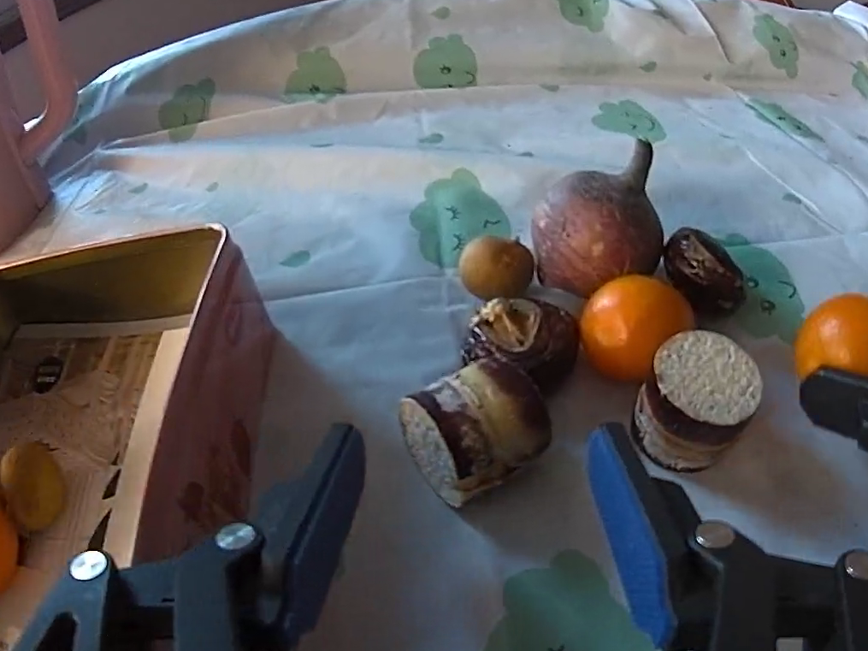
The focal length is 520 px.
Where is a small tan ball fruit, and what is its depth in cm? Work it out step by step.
Position in the image: (496, 269)
Edge pixels: (457, 269), (534, 269)
Size in pixels = 534 - 457 = 77 px
True size ≈ 2.7 cm
Depth = focal length × true size / size in pixels = 520 × 2.7 / 77 = 18.2 cm
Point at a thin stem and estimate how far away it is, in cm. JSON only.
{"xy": [640, 165], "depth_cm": 17.5}
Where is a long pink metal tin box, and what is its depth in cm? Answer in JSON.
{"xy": [64, 402], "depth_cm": 16.0}
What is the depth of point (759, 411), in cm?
15.2
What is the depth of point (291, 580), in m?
0.067
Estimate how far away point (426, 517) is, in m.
0.134
